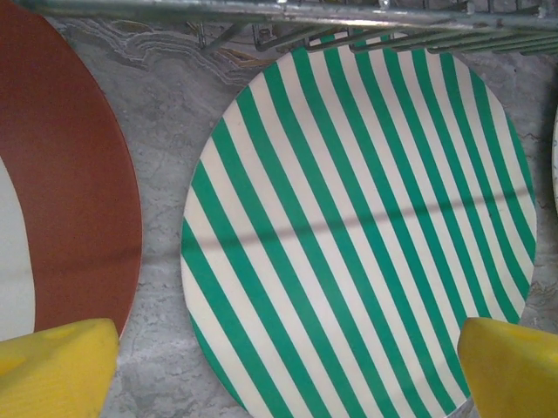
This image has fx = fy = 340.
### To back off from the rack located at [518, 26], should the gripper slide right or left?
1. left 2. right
1

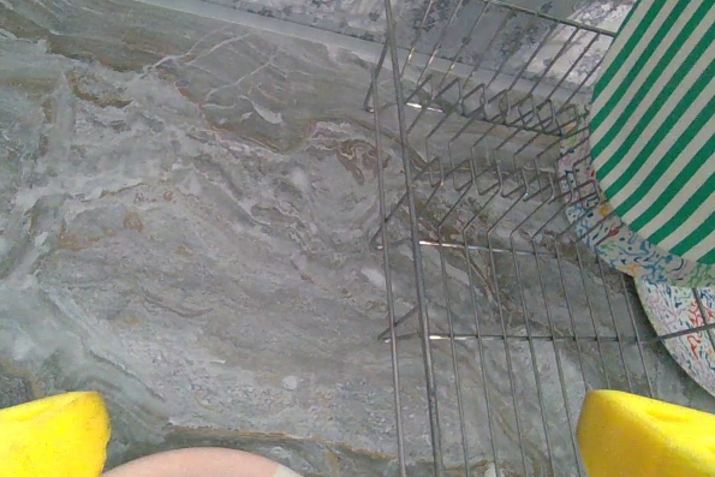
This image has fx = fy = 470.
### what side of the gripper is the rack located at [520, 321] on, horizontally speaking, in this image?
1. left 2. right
2

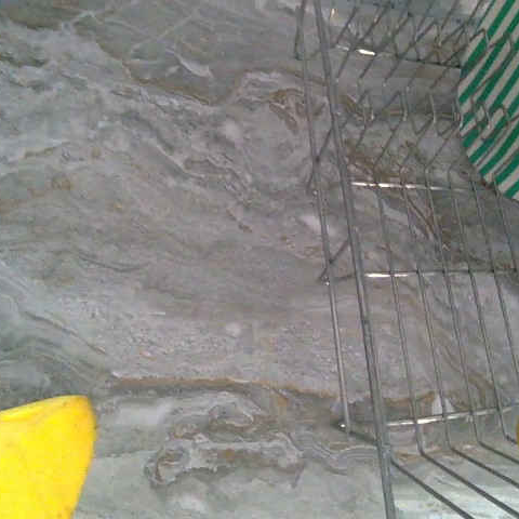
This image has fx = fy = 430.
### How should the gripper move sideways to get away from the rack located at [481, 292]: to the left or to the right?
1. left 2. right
1

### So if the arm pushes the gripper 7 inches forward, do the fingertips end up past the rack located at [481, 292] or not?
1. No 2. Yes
1

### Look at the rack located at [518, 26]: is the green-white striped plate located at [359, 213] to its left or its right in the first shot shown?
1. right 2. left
2

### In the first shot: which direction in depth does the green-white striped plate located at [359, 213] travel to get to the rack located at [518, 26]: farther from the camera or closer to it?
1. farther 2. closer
2

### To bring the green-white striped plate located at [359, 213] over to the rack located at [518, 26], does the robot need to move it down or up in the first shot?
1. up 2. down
1

